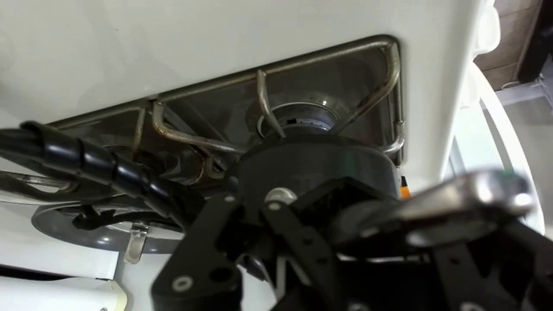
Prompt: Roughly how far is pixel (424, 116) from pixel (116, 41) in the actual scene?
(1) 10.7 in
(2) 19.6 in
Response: 1

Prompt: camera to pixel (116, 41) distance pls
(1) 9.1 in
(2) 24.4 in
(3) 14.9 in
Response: 1

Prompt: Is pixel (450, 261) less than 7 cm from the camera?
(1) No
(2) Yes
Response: 1

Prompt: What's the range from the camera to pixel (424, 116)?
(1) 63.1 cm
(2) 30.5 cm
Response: 2

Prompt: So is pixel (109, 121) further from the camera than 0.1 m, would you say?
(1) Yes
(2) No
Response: 1

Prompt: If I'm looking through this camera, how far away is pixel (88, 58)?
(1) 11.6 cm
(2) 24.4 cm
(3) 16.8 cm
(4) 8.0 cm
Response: 2

